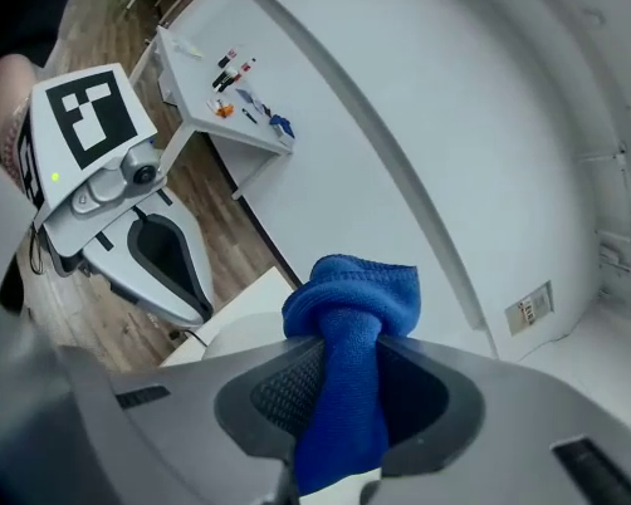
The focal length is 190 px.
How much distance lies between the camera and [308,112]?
1.43 meters

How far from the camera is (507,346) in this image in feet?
4.01

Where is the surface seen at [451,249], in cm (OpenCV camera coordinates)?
(114.4, -1.8, 134.9)

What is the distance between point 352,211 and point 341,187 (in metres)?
0.22

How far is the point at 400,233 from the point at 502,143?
1108 millimetres

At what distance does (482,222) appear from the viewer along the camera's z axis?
3.584ft

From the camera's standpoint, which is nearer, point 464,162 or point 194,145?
point 464,162

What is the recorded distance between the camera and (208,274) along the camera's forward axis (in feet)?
0.52

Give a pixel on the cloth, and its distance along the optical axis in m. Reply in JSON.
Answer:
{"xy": [355, 295], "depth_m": 0.086}

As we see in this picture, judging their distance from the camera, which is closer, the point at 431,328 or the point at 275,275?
the point at 275,275

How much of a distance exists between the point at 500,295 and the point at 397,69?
2074 millimetres

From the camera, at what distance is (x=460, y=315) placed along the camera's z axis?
146.3 centimetres

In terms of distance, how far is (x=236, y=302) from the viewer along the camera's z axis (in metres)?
0.49

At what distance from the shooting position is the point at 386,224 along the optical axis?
4.858 ft

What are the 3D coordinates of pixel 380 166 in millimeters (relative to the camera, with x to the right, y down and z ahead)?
(502, -694, 1370)

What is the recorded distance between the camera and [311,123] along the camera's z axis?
4.753ft

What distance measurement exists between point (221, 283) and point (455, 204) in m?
1.79

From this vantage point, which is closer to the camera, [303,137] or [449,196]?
[449,196]
